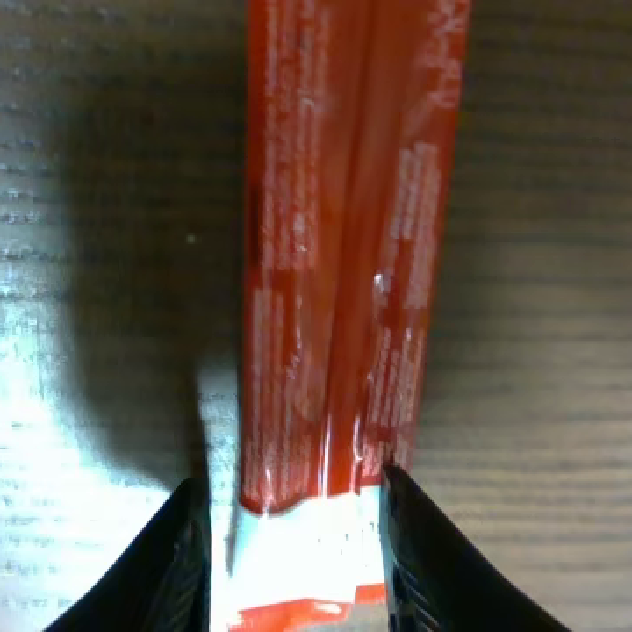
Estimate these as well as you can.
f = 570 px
How far left or right should I steer the arm to line up with the red stick packet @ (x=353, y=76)? Right: 10 millimetres
Camera frame question: should the TCP go up or down to point at the red stick packet? Up
In the approach direction, what's the distance between the fingertips and the red stick packet? About 8 millimetres
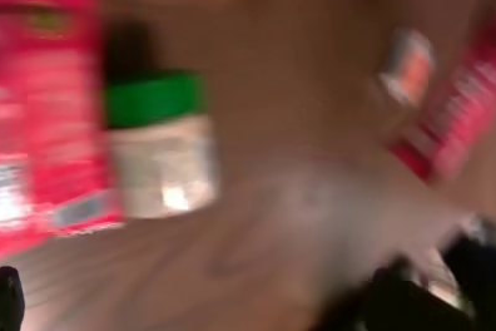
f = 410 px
How far left or right should I steer the arm to line up with the green-lidded jar? Left: 18 millimetres
In the approach direction, what's the distance between the fingertips and the green-lidded jar? About 142 millimetres
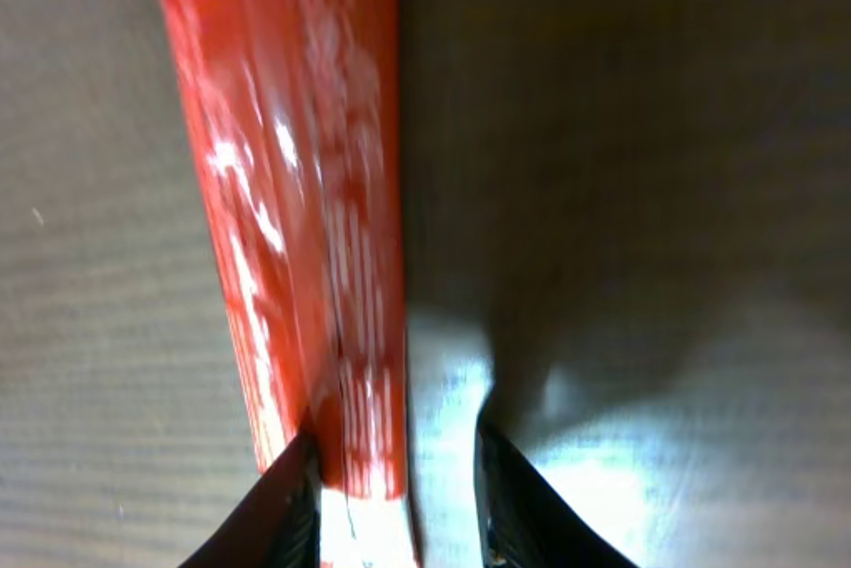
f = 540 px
How far left or right should I steer the arm to line up with the red packet? Left: 13 millimetres
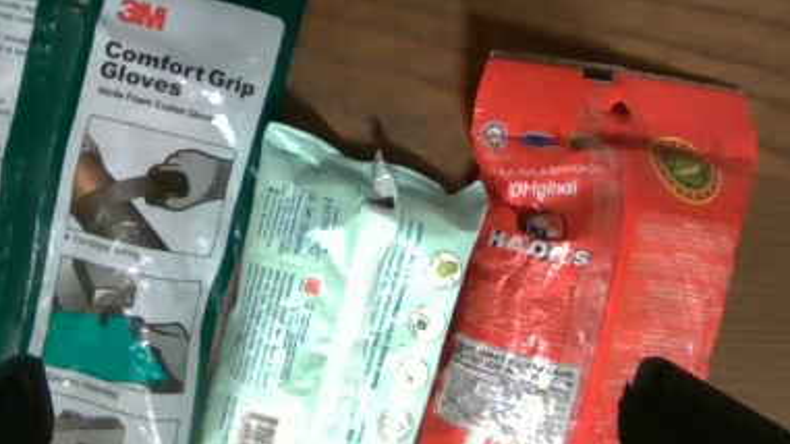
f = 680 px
How far left or right should I steer the arm to line up with the red snack packet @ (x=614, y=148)? Right: 98 millimetres
